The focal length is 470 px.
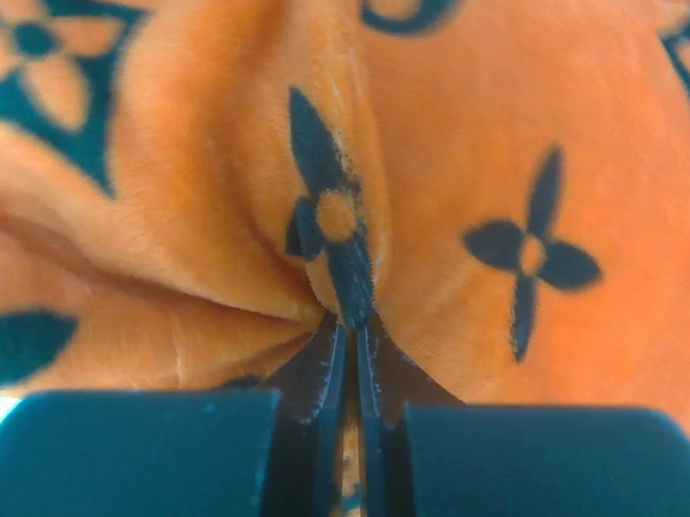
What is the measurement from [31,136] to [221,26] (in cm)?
6.4

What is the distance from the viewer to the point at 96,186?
0.443 ft

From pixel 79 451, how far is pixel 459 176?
0.514 ft

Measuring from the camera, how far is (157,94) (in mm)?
140

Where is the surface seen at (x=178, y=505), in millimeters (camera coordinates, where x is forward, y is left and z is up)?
(30, 11, -16)

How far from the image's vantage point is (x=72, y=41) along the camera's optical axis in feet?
0.46

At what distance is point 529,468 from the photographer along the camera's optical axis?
3.1cm

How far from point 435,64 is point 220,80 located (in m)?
0.08

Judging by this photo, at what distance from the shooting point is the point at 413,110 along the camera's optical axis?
0.17m

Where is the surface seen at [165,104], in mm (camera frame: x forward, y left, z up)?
(140, 54, 46)

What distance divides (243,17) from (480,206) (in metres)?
0.10

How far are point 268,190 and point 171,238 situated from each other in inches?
1.26

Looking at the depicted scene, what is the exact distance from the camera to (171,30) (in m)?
0.14

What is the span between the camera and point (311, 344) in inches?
4.22

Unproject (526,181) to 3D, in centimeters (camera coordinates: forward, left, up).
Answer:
(17.4, -6.8, 2.9)

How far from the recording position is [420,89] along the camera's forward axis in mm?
169

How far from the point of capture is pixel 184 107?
0.14m

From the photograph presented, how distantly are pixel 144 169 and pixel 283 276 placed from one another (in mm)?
51
